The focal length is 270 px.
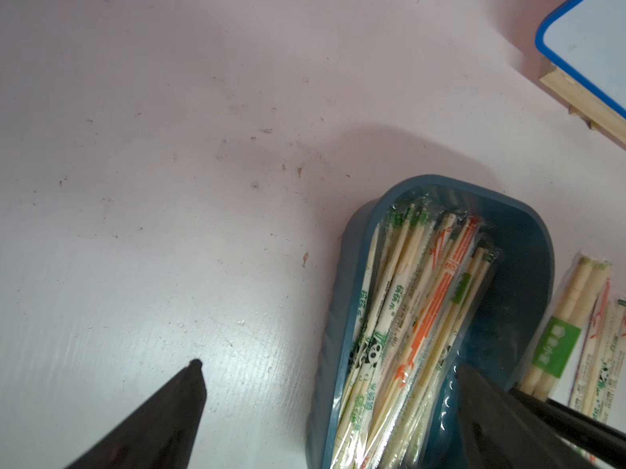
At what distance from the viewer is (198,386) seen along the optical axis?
0.097 m

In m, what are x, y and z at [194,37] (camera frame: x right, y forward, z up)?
(-0.078, 0.179, 0.122)

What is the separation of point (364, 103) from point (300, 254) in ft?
0.409

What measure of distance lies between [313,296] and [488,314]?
0.539ft

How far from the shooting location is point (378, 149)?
21.8 centimetres

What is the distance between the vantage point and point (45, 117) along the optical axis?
16.2cm

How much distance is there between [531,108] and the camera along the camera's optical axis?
0.855 feet

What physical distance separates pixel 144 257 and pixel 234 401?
11.4 cm

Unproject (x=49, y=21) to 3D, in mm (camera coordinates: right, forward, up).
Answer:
(-151, 161, 115)

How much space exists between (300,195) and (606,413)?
1.518 feet

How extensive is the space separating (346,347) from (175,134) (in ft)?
0.543

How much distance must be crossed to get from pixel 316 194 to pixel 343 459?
0.607ft

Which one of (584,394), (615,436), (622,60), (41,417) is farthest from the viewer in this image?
(584,394)

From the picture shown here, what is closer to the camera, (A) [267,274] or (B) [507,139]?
(A) [267,274]

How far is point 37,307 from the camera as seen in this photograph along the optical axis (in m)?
0.166

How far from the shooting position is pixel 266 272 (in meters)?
0.199

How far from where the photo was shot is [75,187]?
0.167m

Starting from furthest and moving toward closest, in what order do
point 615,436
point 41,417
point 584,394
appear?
1. point 584,394
2. point 41,417
3. point 615,436

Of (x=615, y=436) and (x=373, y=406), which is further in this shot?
(x=373, y=406)

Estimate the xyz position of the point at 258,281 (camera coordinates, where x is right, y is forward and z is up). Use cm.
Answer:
(-3.9, 19.8, -3.2)

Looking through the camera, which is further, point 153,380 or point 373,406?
point 373,406

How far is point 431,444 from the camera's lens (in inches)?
9.53

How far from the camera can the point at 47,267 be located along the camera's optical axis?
0.545ft
